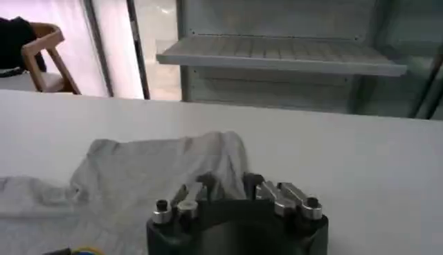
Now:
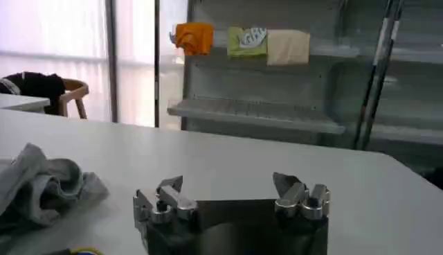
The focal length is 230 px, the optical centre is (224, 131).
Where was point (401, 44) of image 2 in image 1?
out of view
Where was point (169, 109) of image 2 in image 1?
[160, 57]
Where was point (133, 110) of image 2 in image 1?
[125, 57]
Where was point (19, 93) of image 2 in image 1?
out of view
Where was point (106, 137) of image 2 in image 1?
[19, 132]
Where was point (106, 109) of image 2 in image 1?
[94, 58]
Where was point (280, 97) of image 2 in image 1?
[309, 26]
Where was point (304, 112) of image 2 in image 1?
[343, 46]
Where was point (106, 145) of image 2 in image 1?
[2, 158]
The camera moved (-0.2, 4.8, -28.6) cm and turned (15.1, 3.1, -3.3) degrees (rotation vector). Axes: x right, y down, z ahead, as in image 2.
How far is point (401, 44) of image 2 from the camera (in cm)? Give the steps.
Match in image 1: out of view, so can't triangulate
Estimated depth ≈ 135.3 cm
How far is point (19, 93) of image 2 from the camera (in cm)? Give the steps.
Match in image 1: out of view, so can't triangulate
Estimated depth ≈ 158.3 cm
